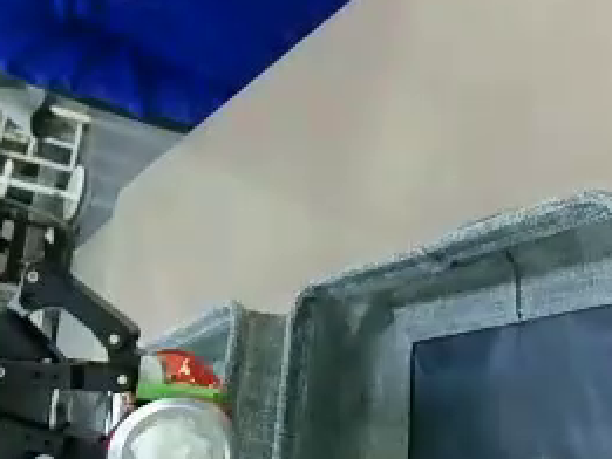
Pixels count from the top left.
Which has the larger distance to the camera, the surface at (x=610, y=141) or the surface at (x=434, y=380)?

The surface at (x=434, y=380)

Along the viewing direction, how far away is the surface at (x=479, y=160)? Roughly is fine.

58 centimetres

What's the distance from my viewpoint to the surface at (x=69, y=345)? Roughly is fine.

38 centimetres

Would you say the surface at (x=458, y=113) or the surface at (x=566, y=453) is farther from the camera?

The surface at (x=458, y=113)

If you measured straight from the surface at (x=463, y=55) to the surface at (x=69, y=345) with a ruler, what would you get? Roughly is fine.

37 centimetres

